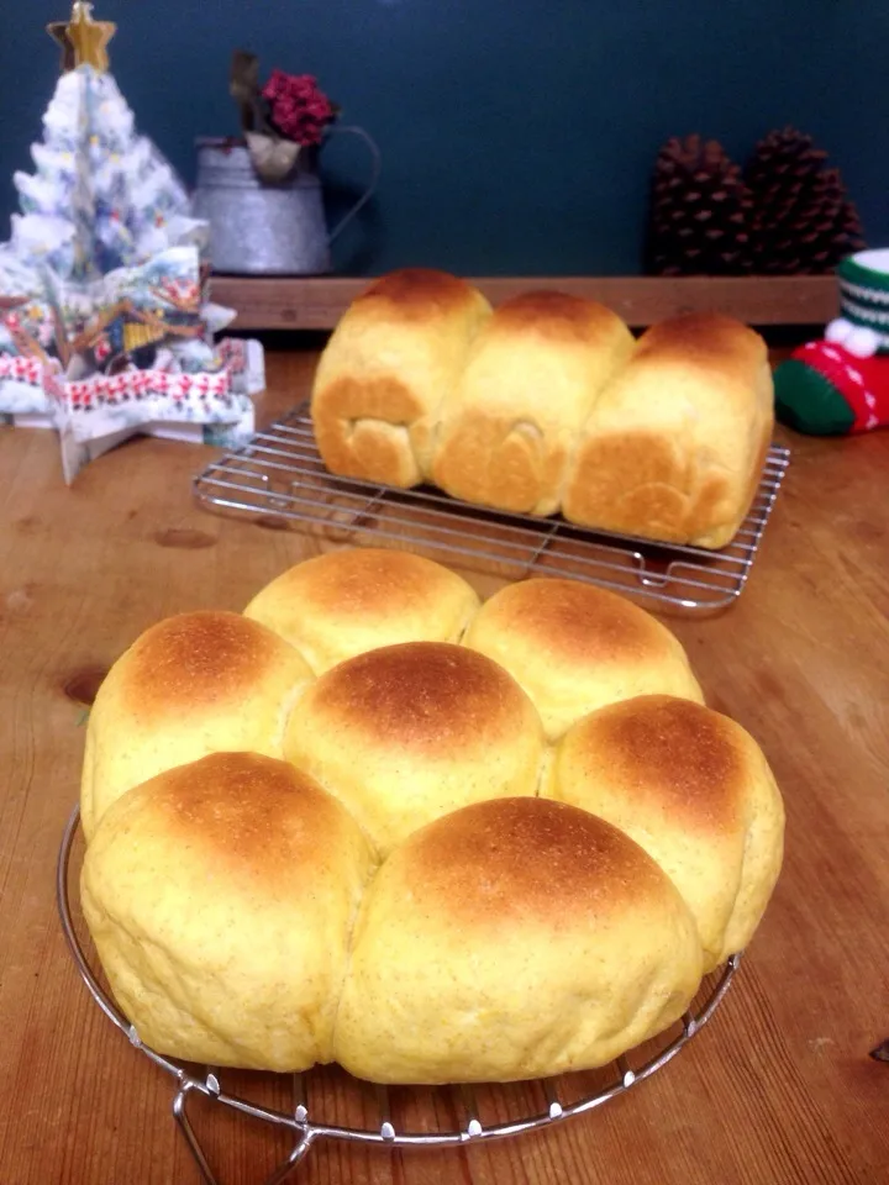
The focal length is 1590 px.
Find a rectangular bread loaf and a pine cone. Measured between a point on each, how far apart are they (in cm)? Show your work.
Rectangular bread loaf: pixel (548, 406), depth ≈ 65.5 cm
Pine cone: pixel (798, 207), depth ≈ 87.4 cm
Gap in the image plane ≈ 20.3 cm
Depth gap = 87.4 − 65.5 = 21.9 cm
Total distance = √(gap in the image plane² + depth gap²) = √(20.3² + 21.9²) = 29.9 cm
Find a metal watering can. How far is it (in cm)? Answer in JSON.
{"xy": [269, 211], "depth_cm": 81.5}
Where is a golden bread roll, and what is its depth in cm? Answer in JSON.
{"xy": [514, 949], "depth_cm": 43.1}
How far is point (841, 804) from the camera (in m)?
0.545
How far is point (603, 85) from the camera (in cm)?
89.2
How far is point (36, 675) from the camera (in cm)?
58.2
